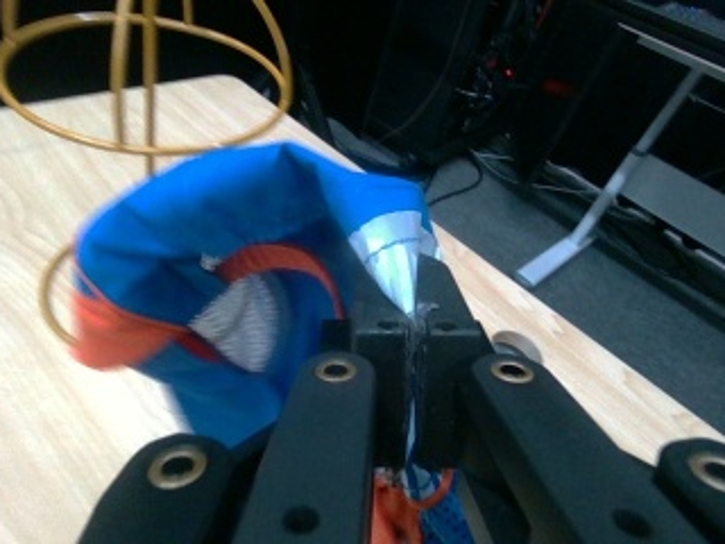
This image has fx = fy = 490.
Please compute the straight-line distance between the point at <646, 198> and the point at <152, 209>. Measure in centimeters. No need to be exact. The distance from the point at <646, 198> to the point at <152, 209> is 175 cm.
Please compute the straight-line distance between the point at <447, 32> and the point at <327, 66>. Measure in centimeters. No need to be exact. The distance from the point at <447, 32> to the point at <327, 66> is 44 cm.
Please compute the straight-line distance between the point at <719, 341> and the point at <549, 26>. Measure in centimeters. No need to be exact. The distance from the point at <719, 341> to the point at <549, 26> is 124 cm.
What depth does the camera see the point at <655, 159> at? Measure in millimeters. From the viewpoint of this photo, the point at <655, 159> is 1515 mm away.
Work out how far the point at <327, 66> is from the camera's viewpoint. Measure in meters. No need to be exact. In camera coordinates, the point at <327, 66> has a depth of 1.65 m.
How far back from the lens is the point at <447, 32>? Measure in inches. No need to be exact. The depth of the point at <447, 32> is 55 in.
